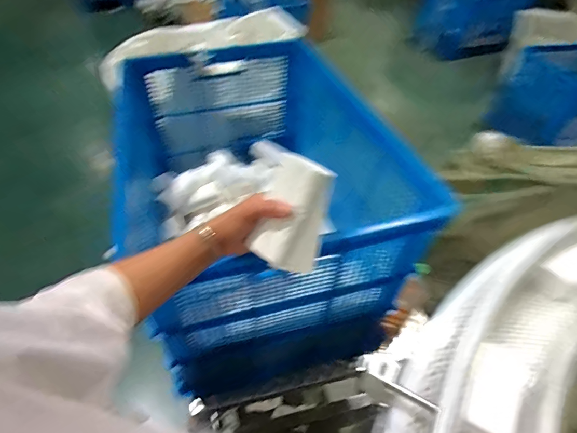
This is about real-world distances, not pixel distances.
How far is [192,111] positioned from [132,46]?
3.412ft

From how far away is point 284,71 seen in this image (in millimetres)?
1126

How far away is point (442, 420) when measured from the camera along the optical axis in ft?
1.516

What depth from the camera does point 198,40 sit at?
2068 millimetres

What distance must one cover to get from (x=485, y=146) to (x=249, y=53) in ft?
2.728

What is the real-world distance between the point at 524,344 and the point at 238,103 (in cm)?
96.1

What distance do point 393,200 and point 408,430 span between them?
84.0 centimetres

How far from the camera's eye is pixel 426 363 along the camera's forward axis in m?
0.589

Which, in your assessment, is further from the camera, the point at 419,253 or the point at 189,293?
the point at 419,253

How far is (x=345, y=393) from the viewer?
1.258 meters

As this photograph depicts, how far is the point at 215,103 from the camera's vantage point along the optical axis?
1125 millimetres

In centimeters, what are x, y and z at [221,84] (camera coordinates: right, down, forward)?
(-20.7, -40.5, 108.4)

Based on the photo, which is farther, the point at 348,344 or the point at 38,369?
the point at 348,344

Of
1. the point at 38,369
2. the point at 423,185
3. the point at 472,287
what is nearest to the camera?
the point at 38,369

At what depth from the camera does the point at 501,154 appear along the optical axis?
4.012ft

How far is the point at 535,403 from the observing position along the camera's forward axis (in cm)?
48.7

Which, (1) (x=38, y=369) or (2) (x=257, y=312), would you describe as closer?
(1) (x=38, y=369)

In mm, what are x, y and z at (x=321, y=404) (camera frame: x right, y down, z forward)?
(113, 648, 1251)

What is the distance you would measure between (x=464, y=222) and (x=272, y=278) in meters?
0.793

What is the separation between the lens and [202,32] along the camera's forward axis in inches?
79.66

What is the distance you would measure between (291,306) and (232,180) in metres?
0.496

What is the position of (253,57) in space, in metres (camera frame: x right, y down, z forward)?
(-0.104, -0.470, 1.056)

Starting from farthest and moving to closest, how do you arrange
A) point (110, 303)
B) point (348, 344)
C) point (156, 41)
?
point (156, 41), point (348, 344), point (110, 303)
